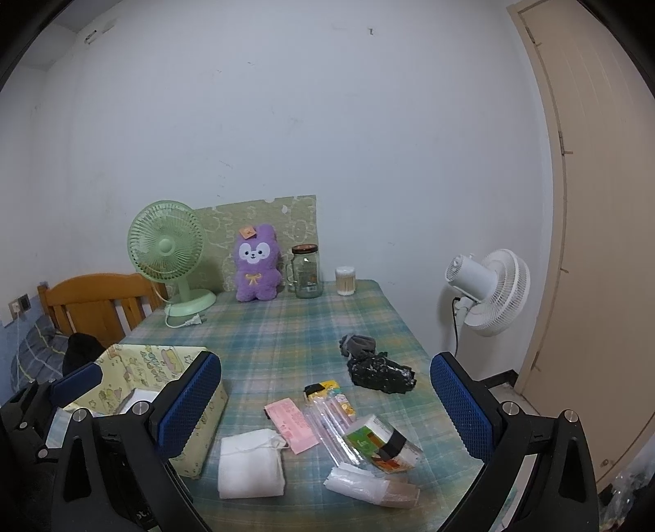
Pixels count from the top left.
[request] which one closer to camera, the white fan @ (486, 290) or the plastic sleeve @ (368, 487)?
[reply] plastic sleeve
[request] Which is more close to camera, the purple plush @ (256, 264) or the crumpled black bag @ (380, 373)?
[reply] crumpled black bag
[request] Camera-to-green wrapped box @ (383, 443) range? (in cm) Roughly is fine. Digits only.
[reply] 19
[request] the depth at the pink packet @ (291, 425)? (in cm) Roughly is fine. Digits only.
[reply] 28
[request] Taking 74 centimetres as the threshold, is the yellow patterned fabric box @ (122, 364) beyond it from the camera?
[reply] No.
